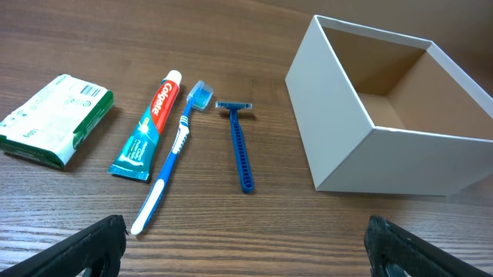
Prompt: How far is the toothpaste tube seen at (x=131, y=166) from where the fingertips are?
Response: 16.3 centimetres.

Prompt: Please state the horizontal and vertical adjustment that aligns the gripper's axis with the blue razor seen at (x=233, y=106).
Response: 1.6 centimetres left and 2.3 centimetres down.

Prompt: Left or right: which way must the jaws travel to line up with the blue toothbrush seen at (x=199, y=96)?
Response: Left.

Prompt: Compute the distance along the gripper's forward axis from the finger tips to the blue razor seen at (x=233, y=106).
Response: 21.0 centimetres.

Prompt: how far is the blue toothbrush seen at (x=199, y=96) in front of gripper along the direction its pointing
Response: 21.7 centimetres.

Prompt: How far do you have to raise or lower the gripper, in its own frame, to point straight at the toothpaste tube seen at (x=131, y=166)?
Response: 4.7 centimetres down.

